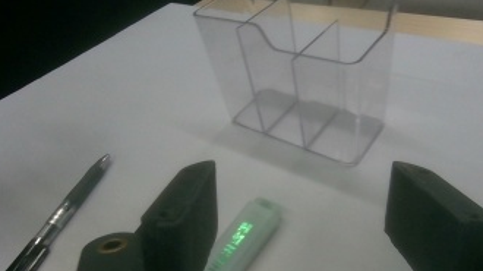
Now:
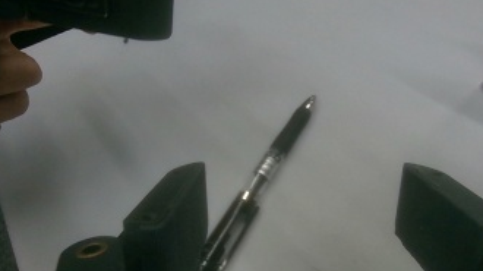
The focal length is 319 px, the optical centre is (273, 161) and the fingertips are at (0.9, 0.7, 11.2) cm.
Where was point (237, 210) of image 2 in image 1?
[28, 253]
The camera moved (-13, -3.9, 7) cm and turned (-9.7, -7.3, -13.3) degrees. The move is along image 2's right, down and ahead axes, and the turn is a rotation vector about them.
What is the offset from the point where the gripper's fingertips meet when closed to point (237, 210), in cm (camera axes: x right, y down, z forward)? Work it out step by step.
Same point in image 1: (28, 253)
Lens distortion: small
Corrected for the turn = (28, 253) rotated by (9.7, 7.3, 13.3) degrees = (84, 144)
Parallax in x = 84 - 237 = -153 px
Pixels from centre = 84 - 273 = -189 px
Depth = (focal length * move right - pixels from centre * move ahead) / parallax = (319 * (-13) - (-189) * 7) / (-153) = (-4147 - (-1323)) / (-153) = -2824 / (-153) = 18.5 cm
Right of the camera = (x - centre x) * depth / focal length = (237 - 273) * 18.5 / 319 = -2.1 cm
Down from the camera = (y - centre y) * depth / focal length = (210 - 161) * 18.5 / 319 = 2.8 cm
From the fingertips = (right, down, depth) - fingertips = (-2.1, 2.8, 18.5) - (0.9, 0.7, 11.2) = (-3.0, 2.1, 7.3) cm
Between the fingers? no
